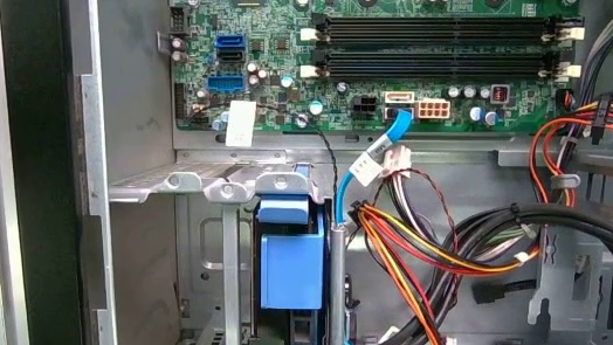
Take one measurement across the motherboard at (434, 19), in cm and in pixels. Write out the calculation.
Actual span ≈ 24.1 cm
Edges: (172, 19), (579, 19)
Apparent span = 579 − 172 = 407 px
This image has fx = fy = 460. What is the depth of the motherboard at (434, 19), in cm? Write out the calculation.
Distance from the camera = focal length × actual span ÷ apparent span = 460 × 24.1 ÷ 407 = 27.2 cm
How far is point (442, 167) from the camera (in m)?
0.304
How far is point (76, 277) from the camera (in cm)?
14.7
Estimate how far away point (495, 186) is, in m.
0.305
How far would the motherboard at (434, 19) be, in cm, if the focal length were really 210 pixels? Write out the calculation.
Distance from the camera = focal length × actual span ÷ apparent span = 210 × 24.1 ÷ 407 = 12.4 cm
